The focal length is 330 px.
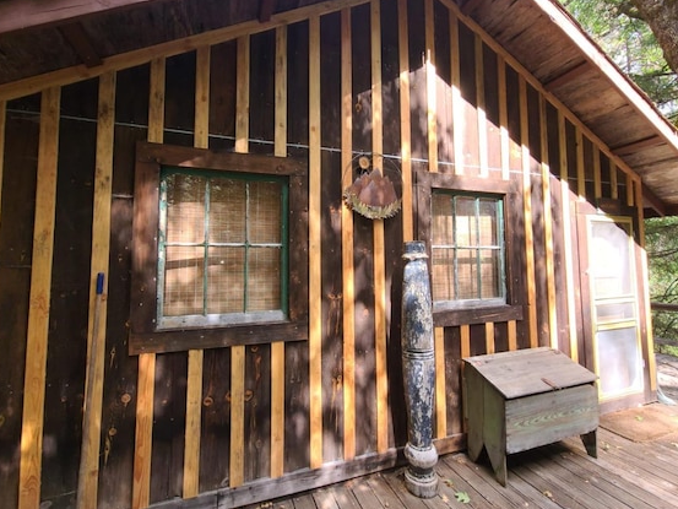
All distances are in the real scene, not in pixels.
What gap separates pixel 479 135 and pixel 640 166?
82.6 inches

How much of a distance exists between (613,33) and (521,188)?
18.2ft

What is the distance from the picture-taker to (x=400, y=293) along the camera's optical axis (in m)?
2.58

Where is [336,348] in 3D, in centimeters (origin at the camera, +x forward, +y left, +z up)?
(238, 1, -67)

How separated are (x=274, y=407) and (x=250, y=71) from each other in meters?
2.26

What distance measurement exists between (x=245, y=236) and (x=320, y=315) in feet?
2.46

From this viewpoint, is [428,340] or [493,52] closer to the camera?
[428,340]

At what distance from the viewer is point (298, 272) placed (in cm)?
227

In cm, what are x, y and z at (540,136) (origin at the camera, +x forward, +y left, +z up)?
(317, -198, 116)

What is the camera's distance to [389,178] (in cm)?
256

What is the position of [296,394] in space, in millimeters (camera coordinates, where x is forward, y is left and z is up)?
(2275, 285, -936)

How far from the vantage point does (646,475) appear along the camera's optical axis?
240 centimetres

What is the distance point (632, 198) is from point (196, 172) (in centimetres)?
445

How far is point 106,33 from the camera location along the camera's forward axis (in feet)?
5.85

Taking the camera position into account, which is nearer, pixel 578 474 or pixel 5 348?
pixel 5 348

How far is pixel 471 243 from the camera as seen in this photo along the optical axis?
9.60 ft

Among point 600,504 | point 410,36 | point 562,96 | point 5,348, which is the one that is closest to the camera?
point 5,348

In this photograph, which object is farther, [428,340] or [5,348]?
[428,340]

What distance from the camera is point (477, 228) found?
2.95 meters

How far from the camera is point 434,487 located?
7.33 ft

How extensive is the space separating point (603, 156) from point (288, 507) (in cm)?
433

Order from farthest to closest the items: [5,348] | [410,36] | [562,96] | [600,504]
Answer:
[562,96] → [410,36] → [600,504] → [5,348]

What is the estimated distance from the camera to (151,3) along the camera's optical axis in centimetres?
156
